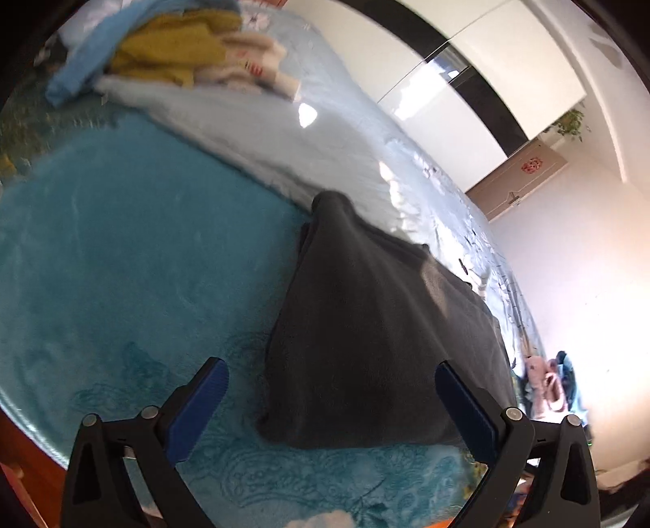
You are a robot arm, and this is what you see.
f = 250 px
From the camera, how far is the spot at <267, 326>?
6.7 inches.
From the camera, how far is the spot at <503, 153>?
55.6 inches.
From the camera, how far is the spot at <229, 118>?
9.4 inches.
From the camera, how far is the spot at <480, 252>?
29.9 inches.
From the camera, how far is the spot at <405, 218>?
15.8 inches.
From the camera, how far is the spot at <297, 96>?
18.2 inches.
